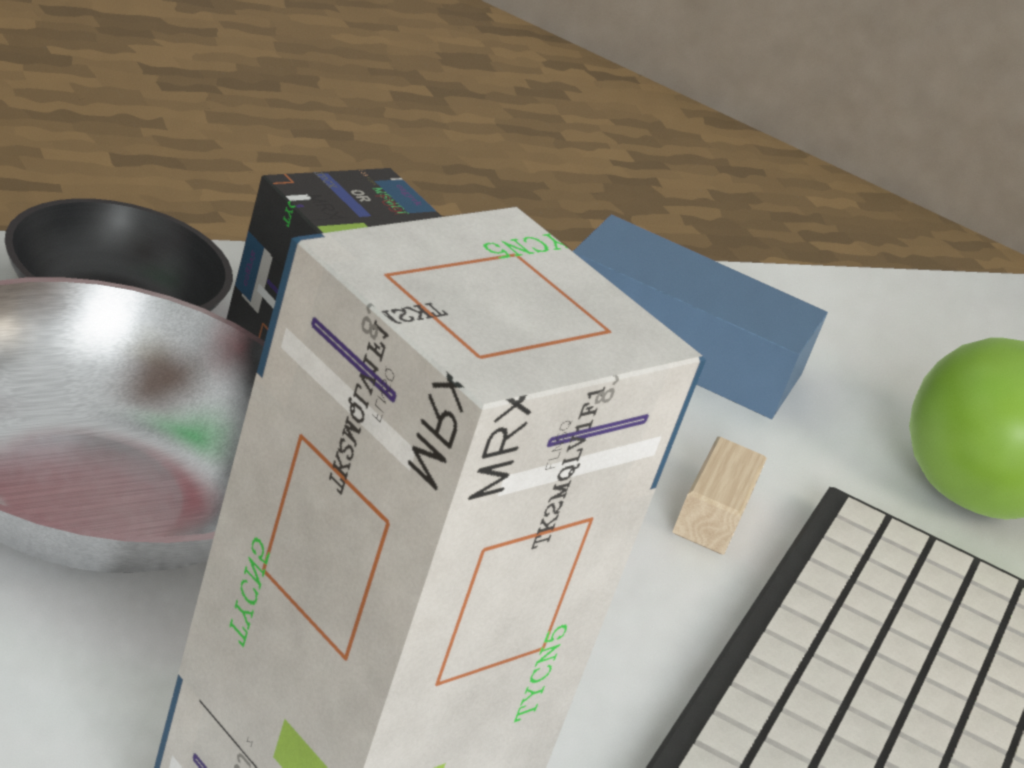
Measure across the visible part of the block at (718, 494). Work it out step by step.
True span ≈ 2.2 cm
Edge pixels: (693, 483), (745, 506)
Span in pixels = √((745 − 693)² + (506 − 483)²) = 57 px
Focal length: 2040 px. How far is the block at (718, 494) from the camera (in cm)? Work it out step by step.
Distance = focal length × true span ÷ span in pixels = 2040 × 2.2 ÷ 57 = 78.7 cm
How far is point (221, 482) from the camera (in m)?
0.720
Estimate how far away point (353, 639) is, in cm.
47.8
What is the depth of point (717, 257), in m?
2.838
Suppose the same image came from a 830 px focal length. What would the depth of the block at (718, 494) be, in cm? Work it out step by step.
Distance = focal length × true span ÷ span in pixels = 830 × 2.2 ÷ 57 = 32.0 cm
